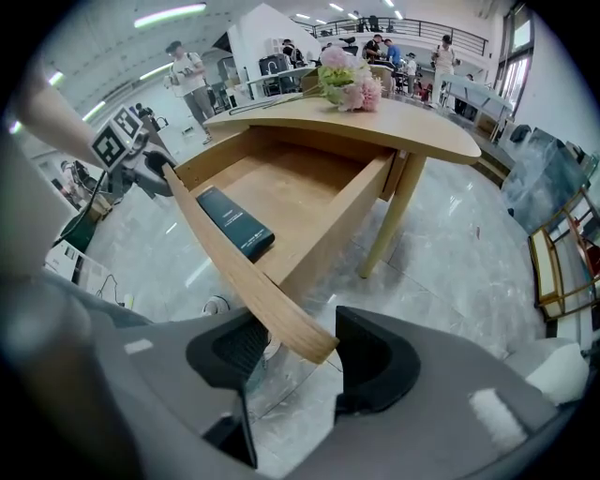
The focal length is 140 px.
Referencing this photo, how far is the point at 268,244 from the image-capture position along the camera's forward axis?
0.467 ft

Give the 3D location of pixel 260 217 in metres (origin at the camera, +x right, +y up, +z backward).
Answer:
(-0.053, 0.026, -0.169)

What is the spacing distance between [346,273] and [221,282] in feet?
1.628

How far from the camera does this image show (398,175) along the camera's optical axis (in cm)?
19.5

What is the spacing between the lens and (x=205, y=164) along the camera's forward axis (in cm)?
23.3

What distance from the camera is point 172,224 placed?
2.519 ft

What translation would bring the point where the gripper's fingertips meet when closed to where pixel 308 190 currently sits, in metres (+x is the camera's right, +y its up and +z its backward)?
(0.015, 0.117, -0.081)

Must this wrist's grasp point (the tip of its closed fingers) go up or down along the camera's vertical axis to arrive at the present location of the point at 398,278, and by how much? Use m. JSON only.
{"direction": "down", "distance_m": 0.099}

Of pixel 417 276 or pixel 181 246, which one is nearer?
pixel 417 276

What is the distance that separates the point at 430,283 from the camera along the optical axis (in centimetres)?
41.8

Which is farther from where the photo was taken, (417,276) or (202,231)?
(417,276)

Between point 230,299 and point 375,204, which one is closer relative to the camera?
point 230,299

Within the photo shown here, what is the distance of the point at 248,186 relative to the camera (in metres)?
0.210

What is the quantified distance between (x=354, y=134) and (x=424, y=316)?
585 mm

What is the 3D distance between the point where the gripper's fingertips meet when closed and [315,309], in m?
0.383

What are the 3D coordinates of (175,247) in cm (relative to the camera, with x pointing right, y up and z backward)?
(-73.0, -5.9, -65.1)

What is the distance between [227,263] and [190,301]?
0.642m

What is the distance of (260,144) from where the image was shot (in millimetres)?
324

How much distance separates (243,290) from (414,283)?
1.942ft

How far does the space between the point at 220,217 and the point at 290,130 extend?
28.5 cm

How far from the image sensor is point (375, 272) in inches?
18.87

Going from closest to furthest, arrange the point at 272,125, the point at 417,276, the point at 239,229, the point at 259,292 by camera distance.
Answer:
1. the point at 259,292
2. the point at 239,229
3. the point at 272,125
4. the point at 417,276

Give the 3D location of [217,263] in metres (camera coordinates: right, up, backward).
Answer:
(-0.058, -0.018, -0.087)

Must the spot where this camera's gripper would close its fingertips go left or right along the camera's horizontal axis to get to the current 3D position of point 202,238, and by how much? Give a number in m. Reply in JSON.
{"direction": "left", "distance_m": 0.072}

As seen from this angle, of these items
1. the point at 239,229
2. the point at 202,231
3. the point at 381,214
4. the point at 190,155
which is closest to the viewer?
the point at 202,231

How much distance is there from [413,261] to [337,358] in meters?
0.454

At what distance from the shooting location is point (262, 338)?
0.079m
